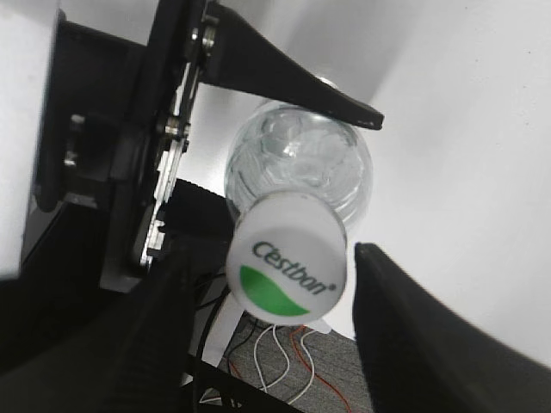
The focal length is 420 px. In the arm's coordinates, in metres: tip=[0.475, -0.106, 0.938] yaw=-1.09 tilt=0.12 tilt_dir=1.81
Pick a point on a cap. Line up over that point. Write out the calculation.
Cap: pixel (288, 269)
Going straight down, the gripper lands at: (273, 279)
Offset right in the image: about 0.006 m
Offset up in the image: about 0.014 m
Image right, in the arm's axes = (cos(yaw), sin(yaw)) = (cos(-1.09), sin(-1.09)) = (0.462, -0.887)
Image up, in the arm's axes = (-sin(yaw), cos(yaw)) = (0.887, 0.462)
Move = offset right * image right + offset up * image up = 0.006 * (0.462, -0.887) + 0.014 * (0.887, 0.462) = (0.015, 0.001) m
Target = tip + move = (0.475, -0.106) + (0.015, 0.001) = (0.490, -0.105) m
Distance to move = sqrt(0.015^2 + 0.001^2) = 0.015 m
Already lined up (within 0.02 m)? 0.015 < 0.02, so yes
